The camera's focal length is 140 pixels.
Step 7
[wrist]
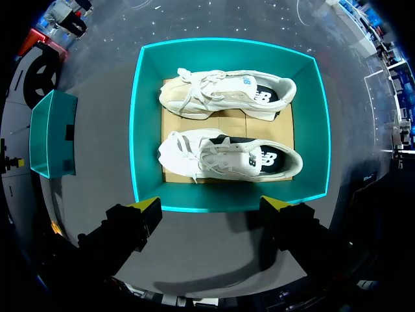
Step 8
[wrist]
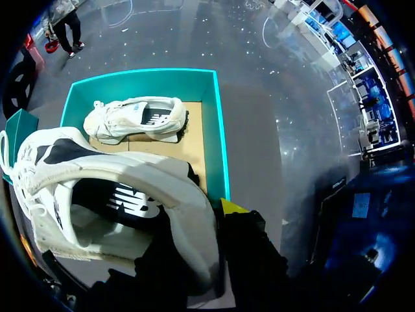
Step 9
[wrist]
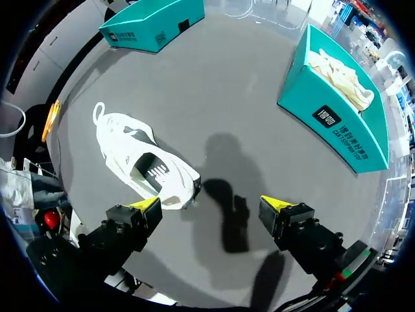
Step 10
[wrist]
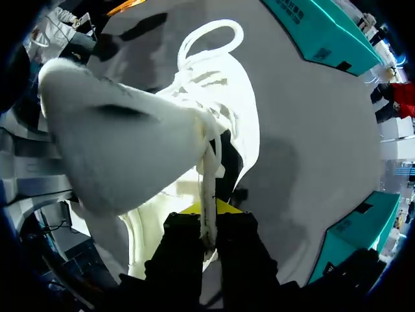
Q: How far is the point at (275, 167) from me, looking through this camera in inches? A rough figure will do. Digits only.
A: 8
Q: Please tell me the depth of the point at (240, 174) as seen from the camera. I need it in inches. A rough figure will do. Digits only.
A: 8
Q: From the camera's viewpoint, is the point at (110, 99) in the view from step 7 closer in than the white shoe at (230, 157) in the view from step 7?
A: no
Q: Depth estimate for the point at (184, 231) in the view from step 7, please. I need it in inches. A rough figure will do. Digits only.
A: 13
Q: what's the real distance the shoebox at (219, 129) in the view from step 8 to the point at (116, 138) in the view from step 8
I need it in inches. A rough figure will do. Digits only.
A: 10
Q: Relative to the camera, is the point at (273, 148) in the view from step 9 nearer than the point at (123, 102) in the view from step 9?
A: yes
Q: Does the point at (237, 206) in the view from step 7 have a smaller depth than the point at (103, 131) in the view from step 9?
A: yes
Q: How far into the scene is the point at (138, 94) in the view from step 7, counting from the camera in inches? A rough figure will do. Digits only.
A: 8
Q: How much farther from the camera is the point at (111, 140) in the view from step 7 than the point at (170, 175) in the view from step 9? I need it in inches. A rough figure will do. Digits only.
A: 6
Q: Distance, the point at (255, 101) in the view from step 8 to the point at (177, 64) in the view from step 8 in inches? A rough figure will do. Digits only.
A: 12
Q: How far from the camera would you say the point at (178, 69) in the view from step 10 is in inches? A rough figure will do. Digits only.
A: 9
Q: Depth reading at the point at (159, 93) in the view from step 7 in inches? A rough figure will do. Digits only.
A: 12
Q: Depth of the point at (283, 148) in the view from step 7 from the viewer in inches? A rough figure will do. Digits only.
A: 9
